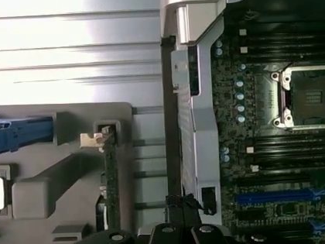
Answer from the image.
Quick one: the surface at (x=22, y=8) nearer the lens than the gpu located at (x=109, y=182)?

No.

camera to the surface at (x=48, y=194) distance pls
Answer in cm.

23.9 cm.

is the surface at (x=214, y=99) further away than 18 cm from cam

Yes.

I'd like the distance from the camera to the surface at (x=314, y=51). Answer in cm.

35.7 cm.

How far off is the surface at (x=297, y=106) from whoever took this picture, in cm?

36.1 cm.

How far does the camera sit from the surface at (x=45, y=31), in cm?

37.3 cm.

Tell me the distance between the camera and the surface at (x=297, y=219). Answer in cm.

37.0 cm.

Judging from the image, how far is the surface at (x=297, y=106) from the gpu located at (x=109, y=182), in cm?

23.5 cm.

